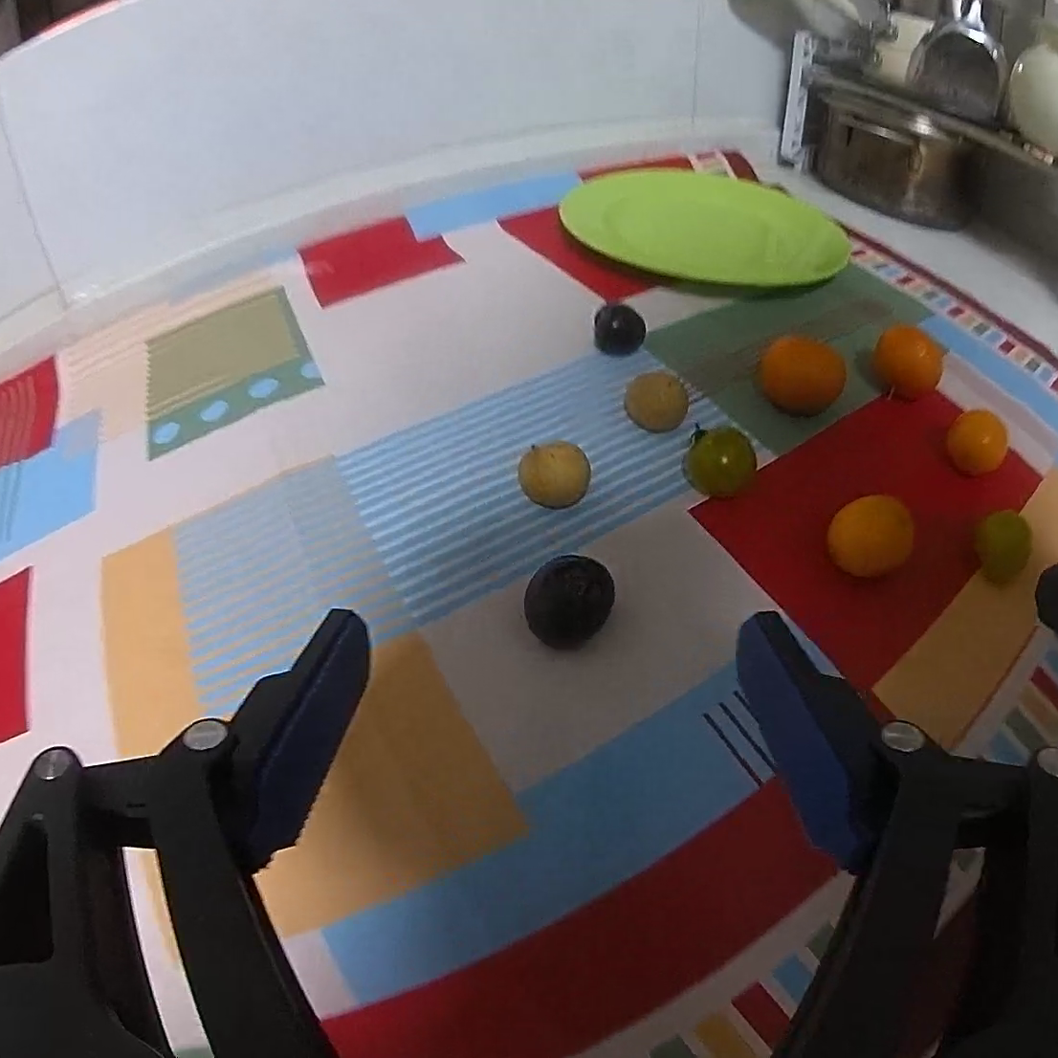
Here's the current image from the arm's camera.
<question>Check whether the dark round fruit @ (567, 602) measures more than 5.3 centimetres from side to side. Yes or no?</question>
<answer>no</answer>
<question>Find the distance between the green plate @ (694, 227) and the dark round fruit @ (567, 602). No need to be exact.</question>
<answer>35 centimetres</answer>
<question>Is it the dark round fruit @ (567, 602) or the green plate @ (694, 227) that's closer to the camera?</question>
<answer>the dark round fruit</answer>
